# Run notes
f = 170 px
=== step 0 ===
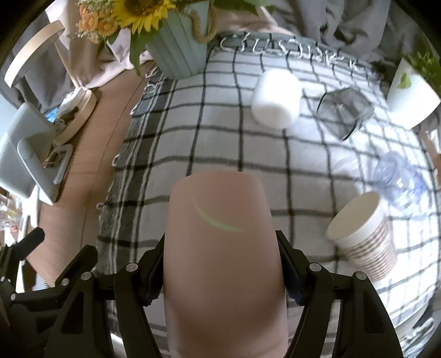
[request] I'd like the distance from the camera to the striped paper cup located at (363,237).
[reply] 4.2 inches
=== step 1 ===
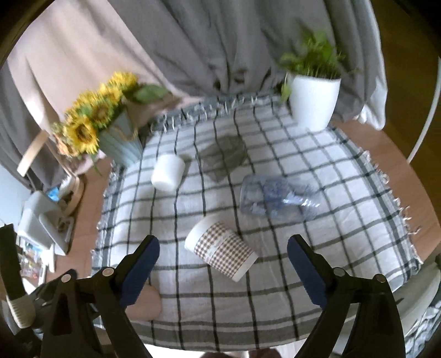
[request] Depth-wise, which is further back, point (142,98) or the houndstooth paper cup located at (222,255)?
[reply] point (142,98)
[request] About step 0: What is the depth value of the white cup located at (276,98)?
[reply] 6.7 inches
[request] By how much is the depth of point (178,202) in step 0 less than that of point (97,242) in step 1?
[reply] 9.8 inches
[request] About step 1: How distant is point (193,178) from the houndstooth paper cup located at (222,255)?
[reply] 8.2 inches
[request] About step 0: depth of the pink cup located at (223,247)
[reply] 2.8 inches
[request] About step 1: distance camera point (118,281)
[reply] 2.4 inches
